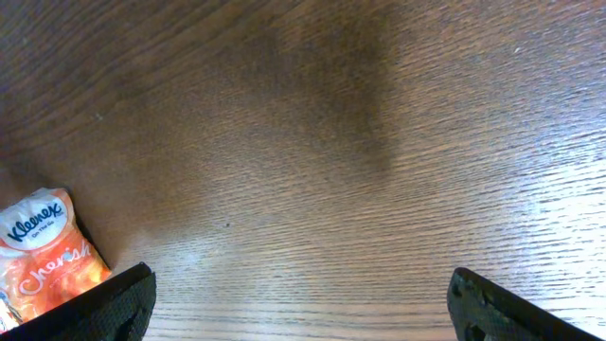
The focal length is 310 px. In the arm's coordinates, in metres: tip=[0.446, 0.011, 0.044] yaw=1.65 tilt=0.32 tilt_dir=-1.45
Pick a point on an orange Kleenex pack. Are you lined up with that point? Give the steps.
Orange Kleenex pack: at (47, 256)
Where the gripper would land: (335, 202)
Error right in the image: about -0.168 m
Error up in the image: about -0.054 m
Image right, in the arm's axes = (cos(yaw), sin(yaw)) = (cos(1.65), sin(1.65)) = (-0.079, 0.997)
Image up, in the arm's axes = (-sin(yaw), cos(yaw)) = (-0.997, -0.079)
Move = error right * image right + error up * image up = -0.168 * (-0.079, 0.997) + (-0.054) * (-0.997, -0.079) = (0.067, -0.163) m
New position = tip + move = (0.446, 0.011) + (0.067, -0.163) = (0.513, -0.152) m
Length of the move = sqrt(0.067^2 + (-0.163)^2) = 0.176 m
Lined up (within 0.02 m)? 0.176 >= 0.02, so no
